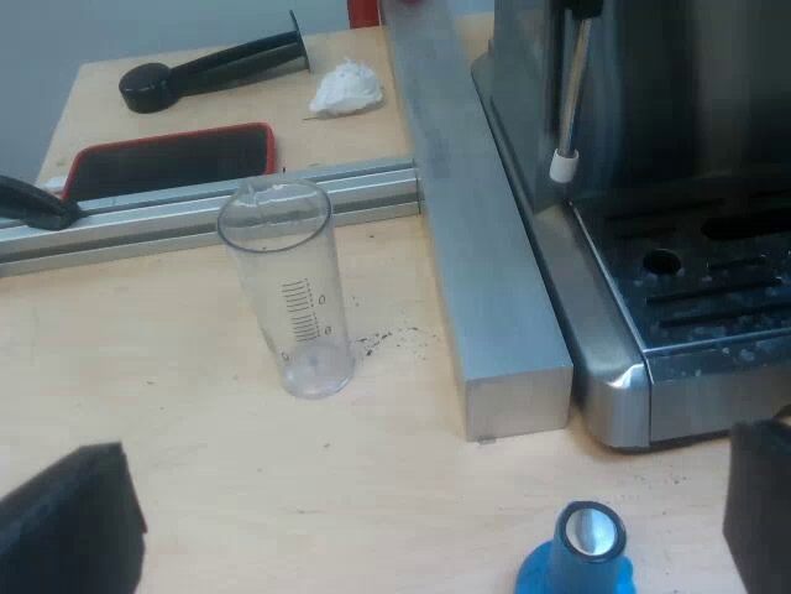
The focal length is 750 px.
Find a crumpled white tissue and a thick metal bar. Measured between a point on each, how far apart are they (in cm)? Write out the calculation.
Crumpled white tissue: pixel (346, 89), depth ≈ 58.4 cm
Thick metal bar: pixel (475, 248), depth ≈ 40.5 cm
Offset in the image plane ≈ 16.2 cm
Depth offset = 58.4 − 40.5 = 17.9 cm
Total distance = √(offset in the image plane² + depth offset²) = √(16.2² + 17.9²) = 24.1 cm
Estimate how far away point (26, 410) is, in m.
0.417
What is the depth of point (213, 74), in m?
0.631
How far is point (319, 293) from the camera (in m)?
0.350
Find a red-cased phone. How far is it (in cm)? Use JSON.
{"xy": [167, 161], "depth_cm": 54.6}
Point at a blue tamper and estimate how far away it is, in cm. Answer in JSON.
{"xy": [582, 557], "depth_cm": 27.3}
